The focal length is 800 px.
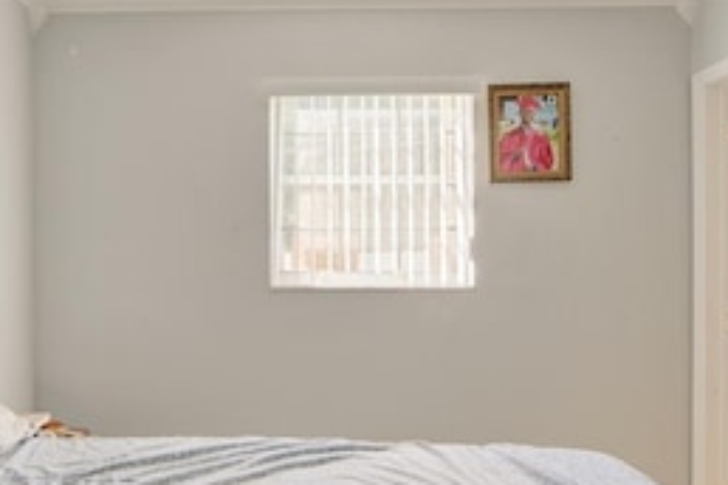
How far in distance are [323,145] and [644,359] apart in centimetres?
177

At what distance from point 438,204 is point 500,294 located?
0.51 metres

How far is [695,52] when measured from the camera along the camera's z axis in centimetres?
382

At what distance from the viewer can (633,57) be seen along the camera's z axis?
3848 millimetres

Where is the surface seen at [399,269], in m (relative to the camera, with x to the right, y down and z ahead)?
(0.15, 0.13, 3.82)

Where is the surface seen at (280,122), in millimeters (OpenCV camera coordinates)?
(-410, -564, 3810)

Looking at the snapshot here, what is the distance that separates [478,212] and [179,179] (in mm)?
1394

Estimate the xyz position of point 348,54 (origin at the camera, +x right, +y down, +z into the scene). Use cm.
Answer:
(-9, -87, 379)

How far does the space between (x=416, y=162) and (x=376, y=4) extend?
75 centimetres

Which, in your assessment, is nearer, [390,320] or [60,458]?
[60,458]

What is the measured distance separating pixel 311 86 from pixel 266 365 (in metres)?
1.32

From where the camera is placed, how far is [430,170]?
385 centimetres

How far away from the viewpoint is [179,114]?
3.71 m

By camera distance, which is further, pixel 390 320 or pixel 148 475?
pixel 390 320

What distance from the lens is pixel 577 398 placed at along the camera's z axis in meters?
3.77

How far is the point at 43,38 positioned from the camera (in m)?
3.69

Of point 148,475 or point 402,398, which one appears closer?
point 148,475

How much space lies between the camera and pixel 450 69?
381 centimetres

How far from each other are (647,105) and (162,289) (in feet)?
7.81

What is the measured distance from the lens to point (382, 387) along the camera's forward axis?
12.2 feet

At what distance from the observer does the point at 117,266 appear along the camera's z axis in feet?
12.0
